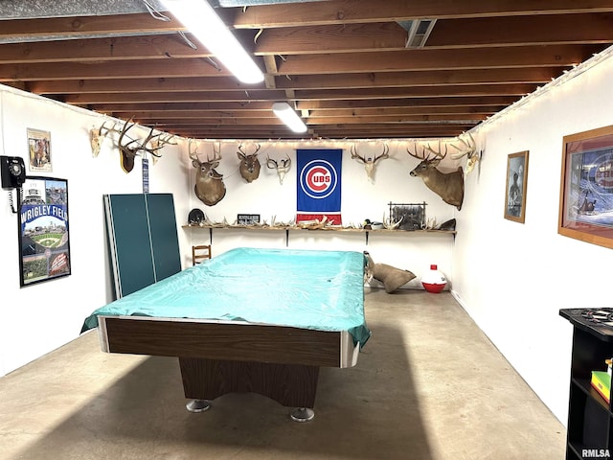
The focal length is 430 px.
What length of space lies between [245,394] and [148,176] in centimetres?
402

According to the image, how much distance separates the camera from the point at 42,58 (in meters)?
3.05

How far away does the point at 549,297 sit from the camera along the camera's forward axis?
11.2ft

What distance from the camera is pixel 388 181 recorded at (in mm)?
7434

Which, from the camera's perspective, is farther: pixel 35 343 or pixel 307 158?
pixel 307 158

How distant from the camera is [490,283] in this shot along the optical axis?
16.6 feet

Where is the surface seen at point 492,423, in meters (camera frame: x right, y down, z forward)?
(1.39, 1.44, 3.17)

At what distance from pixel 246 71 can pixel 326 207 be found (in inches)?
190

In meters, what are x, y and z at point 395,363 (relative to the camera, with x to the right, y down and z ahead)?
(0.89, 1.34, 4.27)

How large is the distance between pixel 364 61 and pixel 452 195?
168 inches

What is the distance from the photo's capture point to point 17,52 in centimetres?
308

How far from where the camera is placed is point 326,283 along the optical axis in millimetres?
3688

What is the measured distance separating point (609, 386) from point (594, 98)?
6.28 feet

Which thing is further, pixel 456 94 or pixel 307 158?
pixel 307 158

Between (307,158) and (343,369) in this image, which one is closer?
(343,369)

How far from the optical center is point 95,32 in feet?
8.17

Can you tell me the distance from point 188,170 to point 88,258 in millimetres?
3064

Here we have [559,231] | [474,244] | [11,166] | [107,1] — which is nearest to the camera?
[107,1]

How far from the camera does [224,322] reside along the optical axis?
2.48 m

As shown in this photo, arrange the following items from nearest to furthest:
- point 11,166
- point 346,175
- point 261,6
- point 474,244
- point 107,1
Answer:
point 107,1 < point 261,6 < point 11,166 < point 474,244 < point 346,175

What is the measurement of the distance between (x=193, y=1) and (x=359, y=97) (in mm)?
2423

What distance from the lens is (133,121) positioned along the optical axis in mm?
5855

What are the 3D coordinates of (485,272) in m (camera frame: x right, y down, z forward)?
(2.23, 0.53, 5.33)
